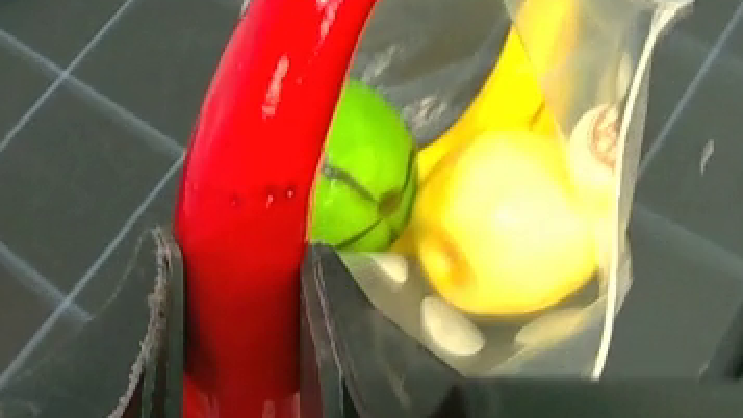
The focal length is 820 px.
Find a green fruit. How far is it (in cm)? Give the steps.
Position in the image: (365, 177)
Opposite edges: (348, 249), (389, 105)
Span in pixels = √((389 - 348)² + (249 - 105)²) = 150 px
Actual span ≈ 6.0 cm
Depth = focal length × actual span / span in pixels = 820 × 6.0 / 150 = 32.8 cm
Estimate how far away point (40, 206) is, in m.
0.49
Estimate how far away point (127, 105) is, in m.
0.51
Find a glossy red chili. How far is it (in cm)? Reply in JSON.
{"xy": [259, 136], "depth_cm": 12.0}
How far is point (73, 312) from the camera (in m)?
0.45
